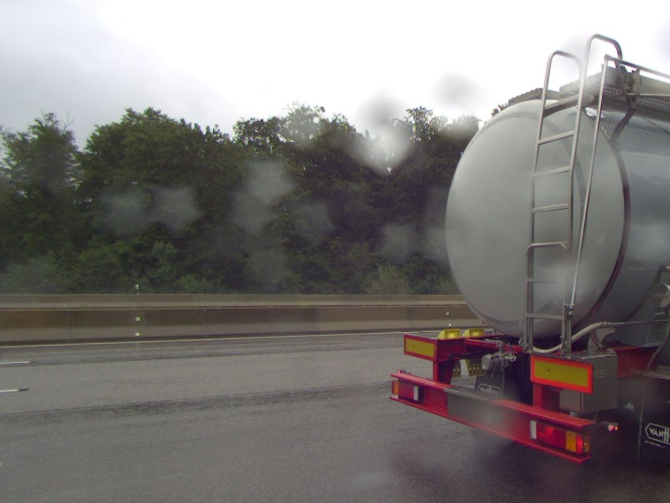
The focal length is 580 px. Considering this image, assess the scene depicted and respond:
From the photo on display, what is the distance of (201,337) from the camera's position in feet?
55.7

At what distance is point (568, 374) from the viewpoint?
3.54 metres

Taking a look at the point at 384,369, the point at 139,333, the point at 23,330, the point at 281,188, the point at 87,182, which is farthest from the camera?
the point at 87,182

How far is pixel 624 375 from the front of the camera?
4.25m

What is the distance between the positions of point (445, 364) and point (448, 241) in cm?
104

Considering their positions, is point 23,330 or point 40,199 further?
point 40,199

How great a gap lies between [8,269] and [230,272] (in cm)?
2236

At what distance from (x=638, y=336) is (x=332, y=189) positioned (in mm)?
71776

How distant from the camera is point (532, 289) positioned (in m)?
4.17

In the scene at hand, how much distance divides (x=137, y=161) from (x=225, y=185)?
397 inches

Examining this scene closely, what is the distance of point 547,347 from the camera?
12.0 feet

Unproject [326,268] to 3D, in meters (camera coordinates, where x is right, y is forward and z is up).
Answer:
(-0.90, 70.81, -2.06)

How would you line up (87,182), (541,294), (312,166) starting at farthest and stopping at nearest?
1. (312,166)
2. (87,182)
3. (541,294)

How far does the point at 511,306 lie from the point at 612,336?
3.07 feet

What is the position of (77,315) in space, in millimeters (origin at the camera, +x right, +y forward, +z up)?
(-6761, 15969, -1645)

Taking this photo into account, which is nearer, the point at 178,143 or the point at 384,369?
the point at 384,369

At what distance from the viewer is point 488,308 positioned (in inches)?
183

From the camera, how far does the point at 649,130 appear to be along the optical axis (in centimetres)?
446

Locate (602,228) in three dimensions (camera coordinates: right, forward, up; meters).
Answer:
(1.94, 4.01, 0.16)

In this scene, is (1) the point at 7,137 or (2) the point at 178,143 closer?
(2) the point at 178,143

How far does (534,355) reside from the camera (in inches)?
149

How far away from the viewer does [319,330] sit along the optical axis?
1828 cm

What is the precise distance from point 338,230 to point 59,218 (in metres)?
34.6
